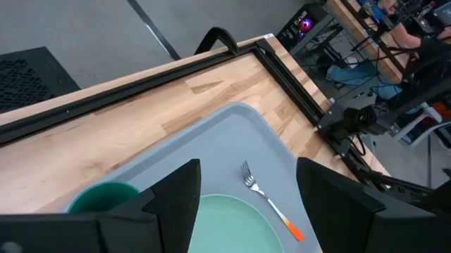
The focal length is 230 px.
Is the cup at x=106, y=197 sitting left or right of the fingertips?
=> Left.
how much up/down does the arm need to go, in the end effector's frame, to face the cup at x=106, y=197 straight on
=> Down 10.8 centimeters.
Compute the distance along the gripper's forward axis from the finger tips to the cup at x=106, y=197.
=> 12.2 centimeters.
